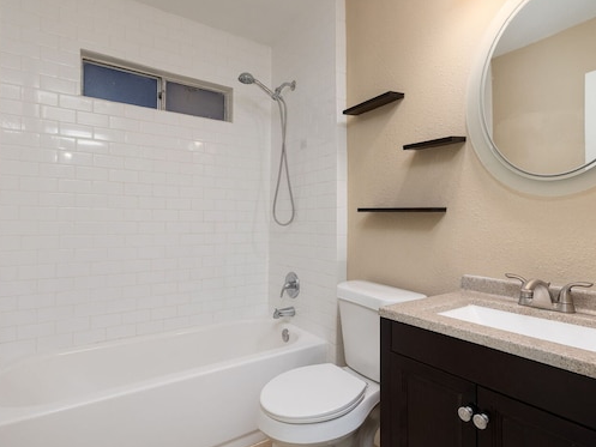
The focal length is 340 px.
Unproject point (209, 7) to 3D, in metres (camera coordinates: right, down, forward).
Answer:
(-0.56, -1.39, 2.26)

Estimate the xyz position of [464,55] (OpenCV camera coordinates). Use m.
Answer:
(0.71, -0.71, 1.42)

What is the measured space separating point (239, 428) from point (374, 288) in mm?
980

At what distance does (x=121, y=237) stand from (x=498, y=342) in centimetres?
212

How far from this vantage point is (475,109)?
1.37 m

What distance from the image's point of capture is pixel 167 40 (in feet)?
7.72

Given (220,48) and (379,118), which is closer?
(379,118)

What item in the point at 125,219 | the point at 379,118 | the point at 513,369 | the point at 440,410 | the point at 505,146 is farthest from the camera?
the point at 125,219

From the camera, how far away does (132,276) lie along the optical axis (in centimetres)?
225

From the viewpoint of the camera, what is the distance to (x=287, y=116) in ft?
8.22

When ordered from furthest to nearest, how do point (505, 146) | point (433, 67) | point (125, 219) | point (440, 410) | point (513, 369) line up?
1. point (125, 219)
2. point (433, 67)
3. point (505, 146)
4. point (440, 410)
5. point (513, 369)

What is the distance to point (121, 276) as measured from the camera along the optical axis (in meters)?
2.22

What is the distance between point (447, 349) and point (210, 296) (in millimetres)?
1890

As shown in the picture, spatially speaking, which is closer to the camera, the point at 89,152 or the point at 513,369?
the point at 513,369

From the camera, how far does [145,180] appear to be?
2.28 m

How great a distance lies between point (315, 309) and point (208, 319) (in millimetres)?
841

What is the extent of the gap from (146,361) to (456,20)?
2486mm

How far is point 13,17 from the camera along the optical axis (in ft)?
6.36

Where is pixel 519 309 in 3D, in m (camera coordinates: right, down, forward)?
(0.76, 0.29, 1.13)

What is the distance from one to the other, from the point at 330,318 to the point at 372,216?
65 centimetres

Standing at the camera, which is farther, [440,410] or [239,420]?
[239,420]

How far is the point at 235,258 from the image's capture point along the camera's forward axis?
261 cm

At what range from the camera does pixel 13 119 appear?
6.32 feet
